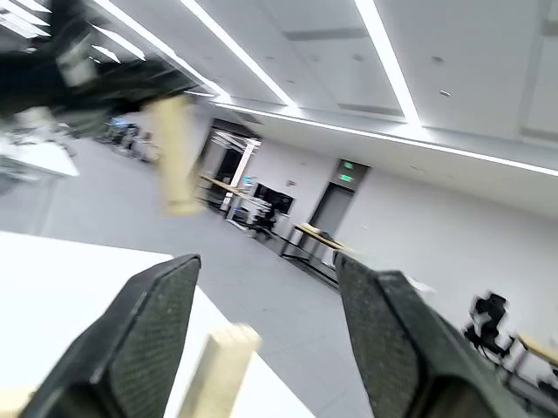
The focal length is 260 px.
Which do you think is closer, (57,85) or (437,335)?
(437,335)

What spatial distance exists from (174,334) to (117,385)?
0.090 ft

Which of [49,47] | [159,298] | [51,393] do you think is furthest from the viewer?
[49,47]

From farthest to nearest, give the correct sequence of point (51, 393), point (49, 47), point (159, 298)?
point (49, 47) → point (159, 298) → point (51, 393)

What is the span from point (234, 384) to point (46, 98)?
0.27 meters

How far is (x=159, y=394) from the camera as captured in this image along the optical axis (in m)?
0.07

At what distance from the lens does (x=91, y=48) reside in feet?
0.72

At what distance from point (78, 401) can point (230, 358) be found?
0.14m

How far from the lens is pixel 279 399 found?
1.430 ft

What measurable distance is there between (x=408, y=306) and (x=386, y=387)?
2.0 cm

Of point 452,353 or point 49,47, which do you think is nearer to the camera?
point 452,353

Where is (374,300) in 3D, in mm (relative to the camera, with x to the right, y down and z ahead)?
(26, 19, 70)

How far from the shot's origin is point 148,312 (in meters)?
0.07

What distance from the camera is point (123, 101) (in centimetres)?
23.3

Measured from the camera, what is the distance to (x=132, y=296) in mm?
67

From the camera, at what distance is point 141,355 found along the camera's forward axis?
0.202ft

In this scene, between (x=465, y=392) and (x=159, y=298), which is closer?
(x=465, y=392)

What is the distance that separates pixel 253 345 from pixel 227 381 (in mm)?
27

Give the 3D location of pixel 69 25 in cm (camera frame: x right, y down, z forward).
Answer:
(-16.6, -16.6, 20.9)

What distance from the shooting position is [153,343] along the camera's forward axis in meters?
0.07

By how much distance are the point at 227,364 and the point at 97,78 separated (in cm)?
25.6

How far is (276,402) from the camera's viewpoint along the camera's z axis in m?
0.43

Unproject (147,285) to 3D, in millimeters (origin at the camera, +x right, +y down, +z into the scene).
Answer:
(-34, 15, 70)
